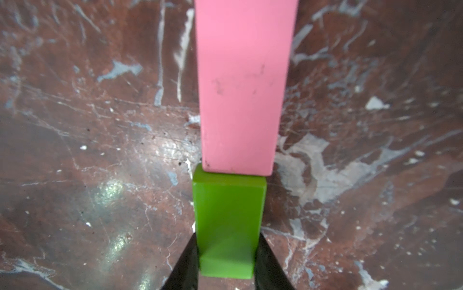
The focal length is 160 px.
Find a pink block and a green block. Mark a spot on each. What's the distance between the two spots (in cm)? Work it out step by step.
Pink block: at (242, 87), depth: about 5.4 cm
Green block: at (228, 213), depth: about 7.1 cm
Gap across the image: about 4.5 cm
Depth gap = 7.1 - 5.4 = 1.7 cm
Straight-line distance = sqrt(gap across the image^2 + depth gap^2) = sqrt(4.5^2 + 1.7^2) = 4.8 cm
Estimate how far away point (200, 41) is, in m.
0.050
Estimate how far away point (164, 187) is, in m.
0.093
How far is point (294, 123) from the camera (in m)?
0.072
